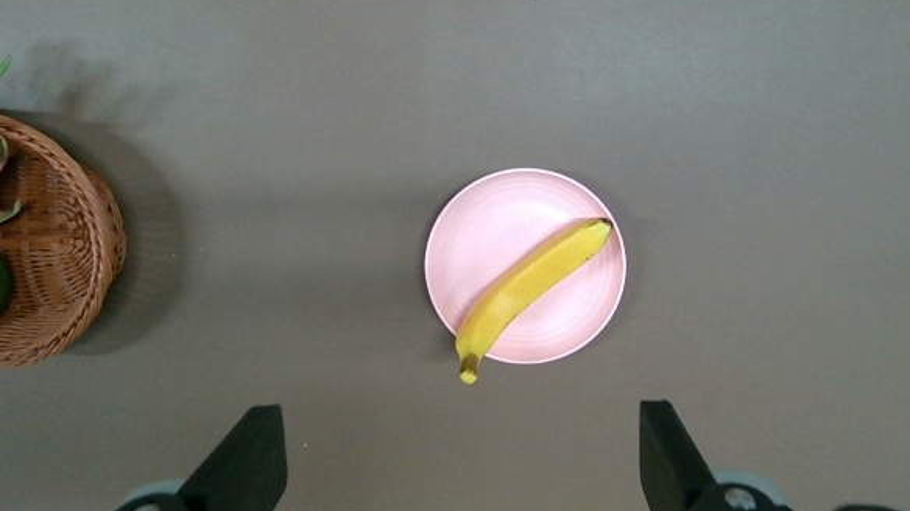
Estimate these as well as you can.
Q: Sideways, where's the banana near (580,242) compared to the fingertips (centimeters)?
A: right by 8.8 centimeters
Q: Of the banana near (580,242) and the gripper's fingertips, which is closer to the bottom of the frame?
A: the gripper's fingertips
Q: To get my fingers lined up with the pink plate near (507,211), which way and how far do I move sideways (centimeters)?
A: right by 2.0 centimeters
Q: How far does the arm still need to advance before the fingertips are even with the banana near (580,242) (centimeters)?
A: 40.3 centimeters
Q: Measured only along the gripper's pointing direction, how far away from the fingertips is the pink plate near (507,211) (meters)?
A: 0.437 meters
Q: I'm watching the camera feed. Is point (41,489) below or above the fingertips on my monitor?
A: below
